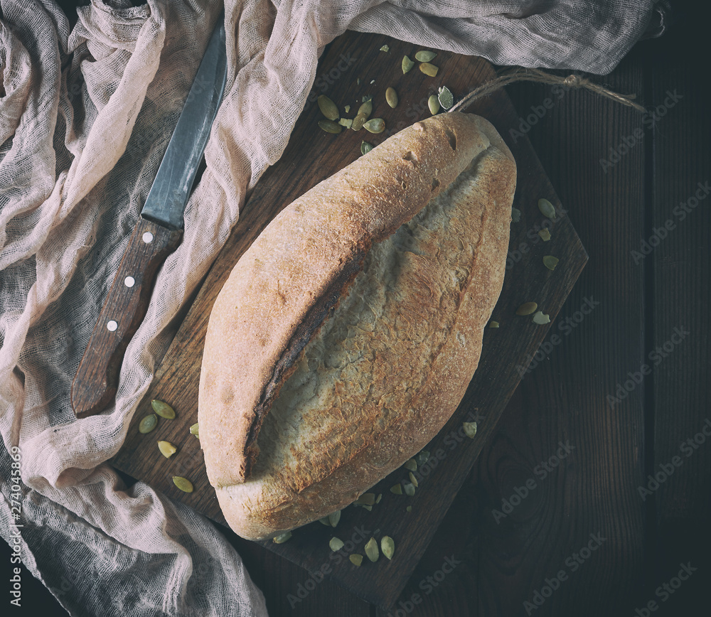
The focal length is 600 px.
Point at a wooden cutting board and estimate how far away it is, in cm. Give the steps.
Pixel: (497, 356)
Opposite edges: (301, 565), (454, 57)
Apparent size = √((454 − 301)² + (565 − 57)²) = 531 px
Real size ≈ 31.3 cm
Depth = focal length × real size / apparent size = 600 × 31.3 / 531 = 35.4 cm
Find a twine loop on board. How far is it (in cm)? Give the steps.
Pixel: (543, 79)
Opposite edges: (453, 105), (635, 95)
Apparent size = √((635 − 453)² + (105 − 95)²) = 182 px
Real size ≈ 10.6 cm
Depth = focal length × real size / apparent size = 600 × 10.6 / 182 = 34.9 cm
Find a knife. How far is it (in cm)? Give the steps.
Pixel: (151, 235)
Opposite edges: (82, 417), (222, 19)
Apparent size = √((222 − 82)² + (417 − 19)²) = 422 px
Real size ≈ 23.9 cm
Depth = focal length × real size / apparent size = 600 × 23.9 / 422 = 34.0 cm
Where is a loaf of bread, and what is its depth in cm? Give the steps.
Pixel: (355, 325)
Opposite edges: (230, 524), (483, 119)
Apparent size = √((483 − 230)² + (524 − 119)²) = 478 px
Real size ≈ 23.4 cm
Depth = focal length × real size / apparent size = 600 × 23.4 / 478 = 29.4 cm
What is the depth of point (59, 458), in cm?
33.3
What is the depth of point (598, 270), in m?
0.383
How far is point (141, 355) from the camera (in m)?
0.339
